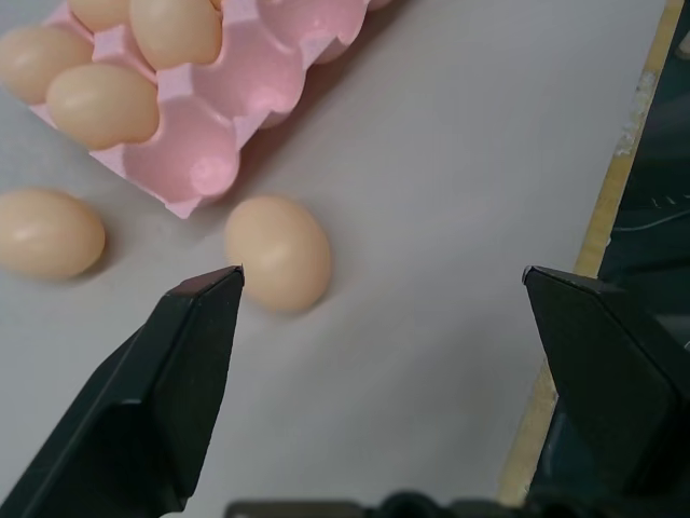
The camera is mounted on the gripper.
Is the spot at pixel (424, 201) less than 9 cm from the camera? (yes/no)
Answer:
no
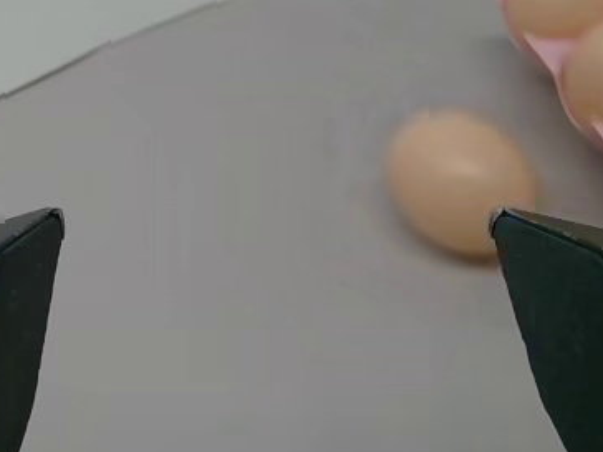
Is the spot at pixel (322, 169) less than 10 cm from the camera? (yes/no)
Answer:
no
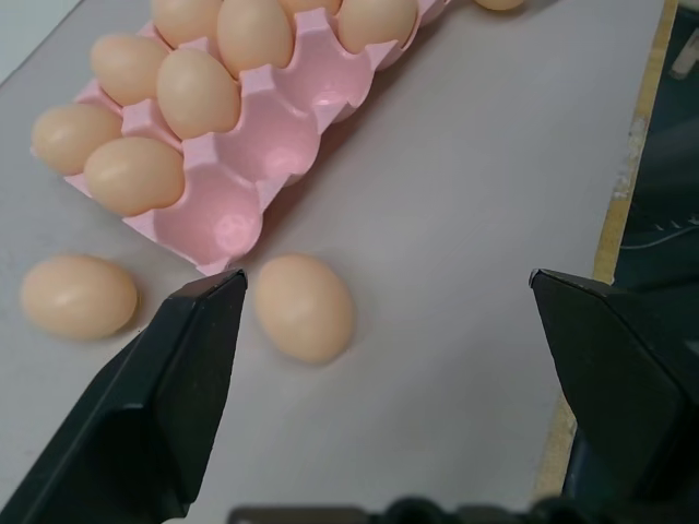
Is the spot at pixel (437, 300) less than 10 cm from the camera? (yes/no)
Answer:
no
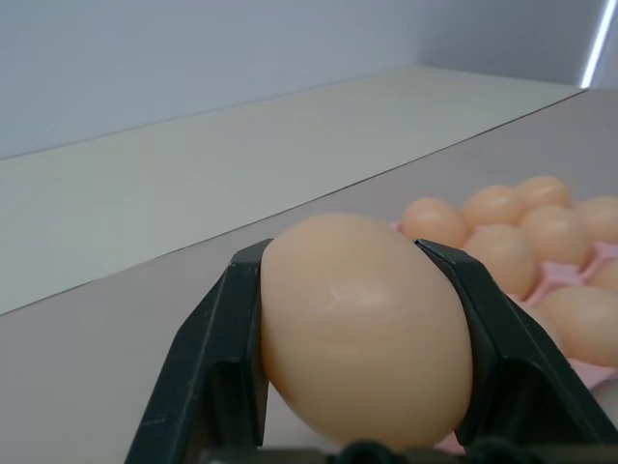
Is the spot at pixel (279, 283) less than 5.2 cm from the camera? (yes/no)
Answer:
no
